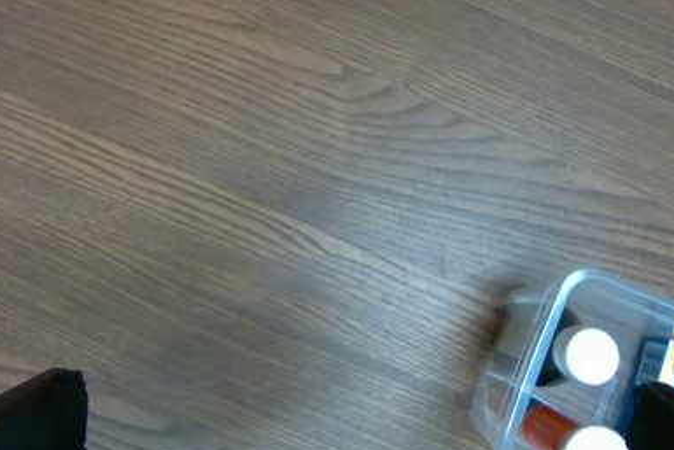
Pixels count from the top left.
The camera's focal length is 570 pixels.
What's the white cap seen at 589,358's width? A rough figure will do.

Looks like 3 cm.

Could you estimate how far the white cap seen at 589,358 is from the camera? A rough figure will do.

The white cap seen at 589,358 sits about 30 cm away.

